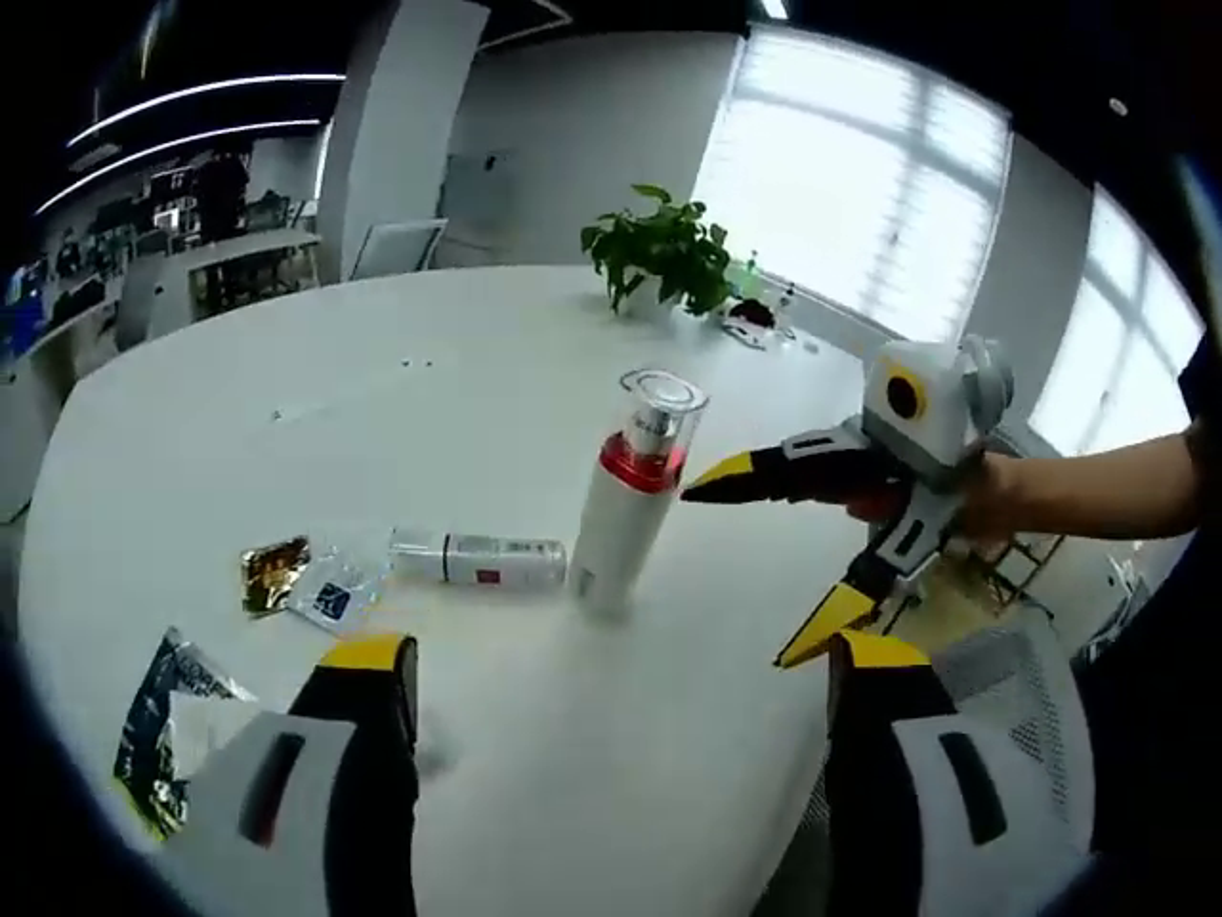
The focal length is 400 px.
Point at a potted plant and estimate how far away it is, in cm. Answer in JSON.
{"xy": [663, 258], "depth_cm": 80.1}
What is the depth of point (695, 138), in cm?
189.7
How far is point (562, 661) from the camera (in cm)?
23.2
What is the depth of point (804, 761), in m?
0.193
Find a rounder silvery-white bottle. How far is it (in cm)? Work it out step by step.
Pixel: (634, 482)
Edge pixels: (593, 477), (671, 504)
Apparent span = sqrt((671 - 593)^2 + (504 - 477)^2) = 83 px
Actual span ≈ 4.3 cm
Depth = focal length * actual span / apparent span = 400 * 4.3 / 83 = 20.7 cm
